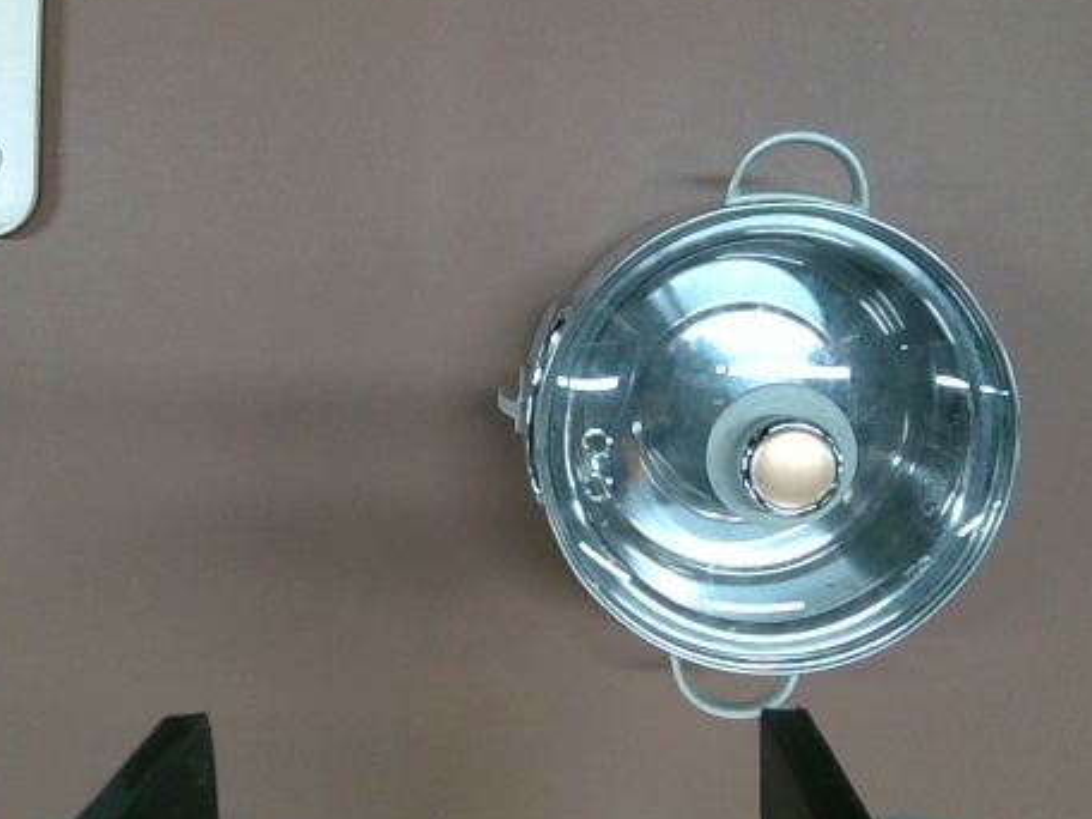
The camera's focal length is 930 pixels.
> Based on the image, is the pot at pixel (x=765, y=410) more than 600 mm across? Yes or no?
No
> For horizontal centring in the photo, must the pot at pixel (x=765, y=410) travel left or right?
Left
